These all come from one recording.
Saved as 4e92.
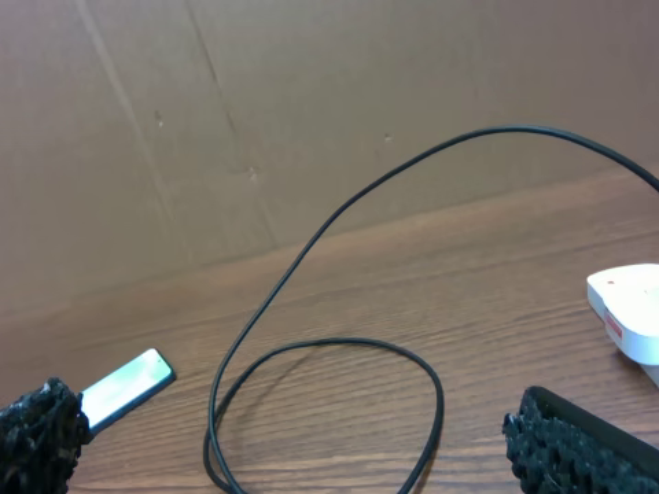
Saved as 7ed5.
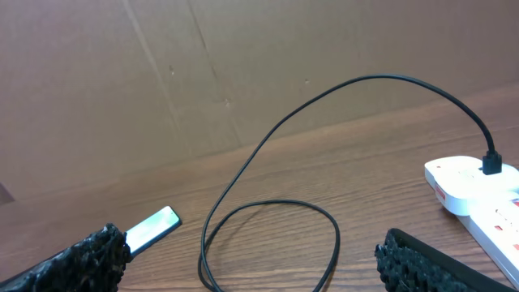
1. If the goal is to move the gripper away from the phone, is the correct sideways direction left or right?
Right.
